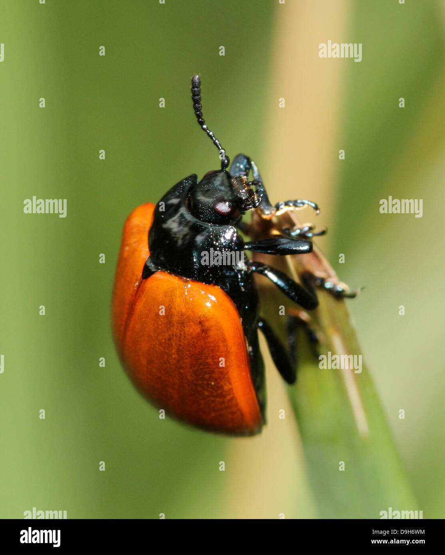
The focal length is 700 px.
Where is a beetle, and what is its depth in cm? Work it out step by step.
Pixel: (204, 297)
Opposite edges: (198, 78), (198, 425)
Apparent size = 425 - 78 = 347 px
True size ≈ 1.1 cm
Depth = focal length * true size / apparent size = 700 * 1.1 / 347 = 2.2 cm
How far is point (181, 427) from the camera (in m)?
0.022
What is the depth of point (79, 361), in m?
0.021
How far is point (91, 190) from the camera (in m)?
0.020
